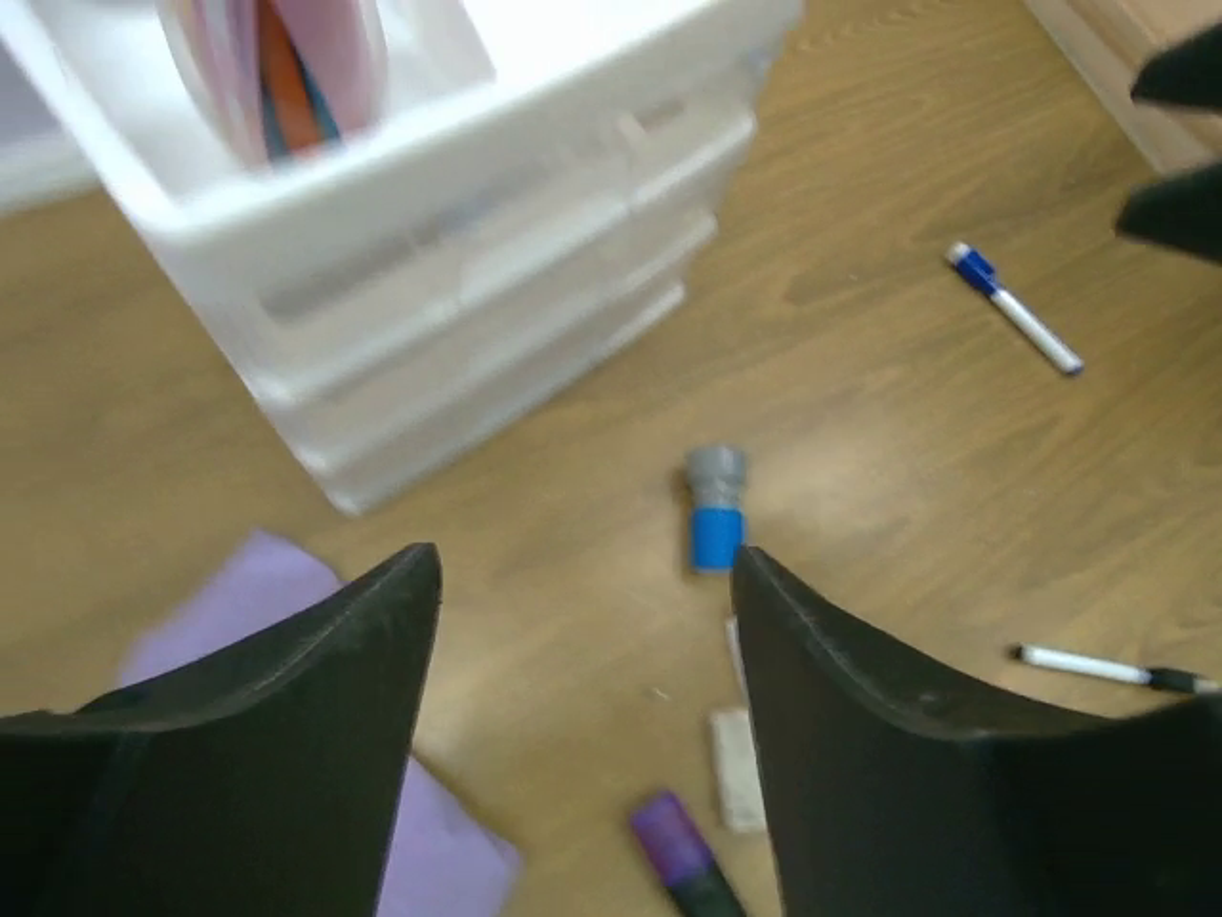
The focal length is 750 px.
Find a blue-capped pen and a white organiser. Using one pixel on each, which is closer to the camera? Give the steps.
Blue-capped pen: pixel (965, 258), depth ~ 47.9 cm
White organiser: pixel (401, 287), depth ~ 25.0 cm
Compare the depths: 25.0 < 47.9
Closer to the camera: white organiser
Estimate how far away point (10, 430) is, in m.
0.37
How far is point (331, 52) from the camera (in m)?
0.17
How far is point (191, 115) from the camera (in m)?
0.20
